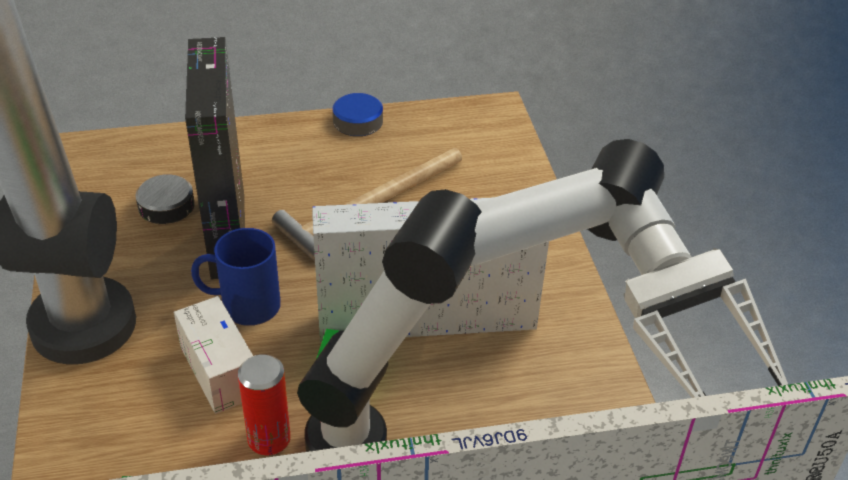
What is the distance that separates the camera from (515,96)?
186.9cm

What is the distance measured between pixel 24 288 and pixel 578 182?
1738 mm

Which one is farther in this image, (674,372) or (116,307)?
(116,307)

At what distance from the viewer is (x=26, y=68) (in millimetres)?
1108

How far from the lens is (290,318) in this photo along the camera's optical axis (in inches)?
57.65

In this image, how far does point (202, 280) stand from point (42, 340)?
237 mm

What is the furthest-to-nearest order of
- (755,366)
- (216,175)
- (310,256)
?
(755,366) > (310,256) > (216,175)

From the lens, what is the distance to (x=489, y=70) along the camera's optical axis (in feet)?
10.321

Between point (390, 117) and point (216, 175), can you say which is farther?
point (390, 117)

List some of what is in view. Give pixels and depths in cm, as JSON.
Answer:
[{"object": "mug", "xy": [244, 285], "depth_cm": 140.0}, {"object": "can", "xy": [264, 404], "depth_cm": 122.4}]

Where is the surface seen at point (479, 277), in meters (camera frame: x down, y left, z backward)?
(0.049, -0.072, -1.379)

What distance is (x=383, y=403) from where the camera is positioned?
135.9 centimetres

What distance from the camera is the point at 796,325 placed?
7.909ft

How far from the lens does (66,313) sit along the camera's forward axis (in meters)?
1.366

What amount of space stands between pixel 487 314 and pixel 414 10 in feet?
6.999

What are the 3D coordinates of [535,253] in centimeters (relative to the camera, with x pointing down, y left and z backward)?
(1.7, -14.3, -136.0)

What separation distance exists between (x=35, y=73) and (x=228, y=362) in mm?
413

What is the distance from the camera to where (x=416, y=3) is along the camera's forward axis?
11.224ft
